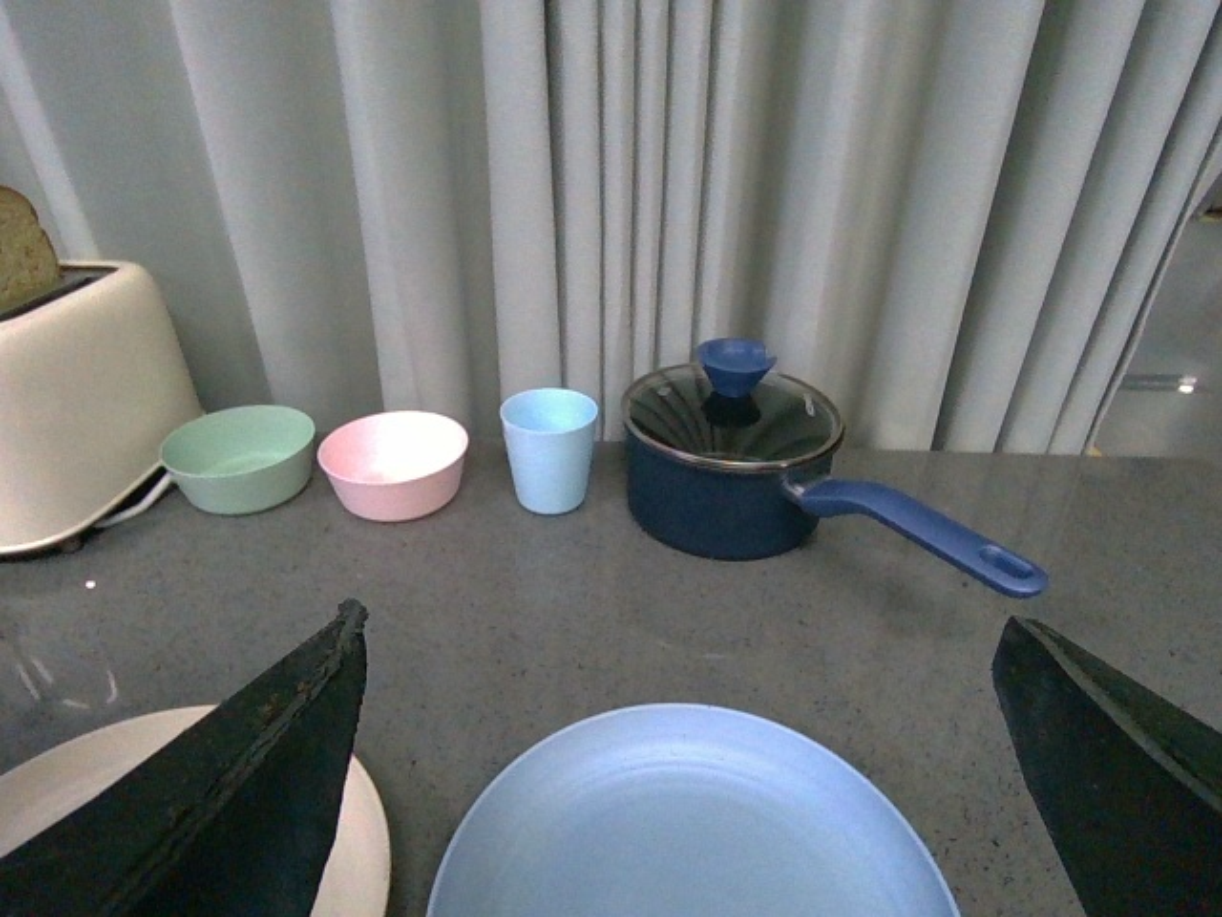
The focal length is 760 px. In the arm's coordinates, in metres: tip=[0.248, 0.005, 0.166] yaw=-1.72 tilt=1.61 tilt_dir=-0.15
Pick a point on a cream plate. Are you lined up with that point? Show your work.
Cream plate: pixel (52, 784)
Where the gripper would land if lowered vertically: below the picture
Error right in the picture ≈ -0.282 m
Error up in the picture ≈ 0.169 m
Picture right, in the arm's axes = (cos(yaw), sin(yaw)) = (cos(-1.72), sin(-1.72)) = (-0.149, -0.989)
Picture up, in the arm's axes = (-sin(yaw), cos(yaw)) = (0.989, -0.149)
Move = error right × picture right + error up × picture up = -0.282 × (-0.149, -0.989) + 0.169 × (0.989, -0.149) = (0.209, 0.254) m
New position = tip + move = (0.248, 0.005) + (0.209, 0.254) = (0.457, 0.259) m
Distance to move = √(0.209² + 0.254²) = 0.329 m
Lined up (within 0.02 m)? 0.329 ≥ 0.02, so no
